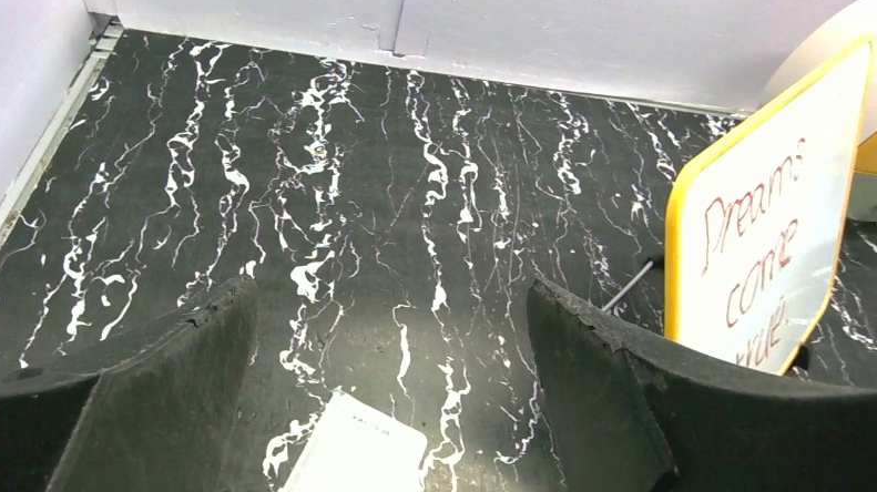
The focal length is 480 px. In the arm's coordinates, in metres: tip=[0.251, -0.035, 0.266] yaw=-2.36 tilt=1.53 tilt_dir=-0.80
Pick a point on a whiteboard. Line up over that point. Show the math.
Whiteboard: at (757, 203)
Spot straight below the gripper: (326, 461)
Gap right in the picture ≈ 0.246 m
Gap up in the picture ≈ 0.122 m
Picture right, in the arm's axes = (cos(yaw), sin(yaw)) = (cos(-2.36), sin(-2.36)) = (-0.710, -0.704)
Picture up, in the arm's axes = (-sin(yaw), cos(yaw)) = (0.704, -0.710)
Move = gap right × picture right + gap up × picture up = 0.246 × (-0.710, -0.704) + 0.122 × (0.704, -0.710) = (-0.089, -0.260) m
Goal = tip + move = (0.251, -0.035) + (-0.089, -0.260) = (0.162, -0.295) m
Length of the move = √((-0.089)² + (-0.260)²) = 0.275 m
Already lined up (within 0.02 m)? 0.275 ≥ 0.02, so no
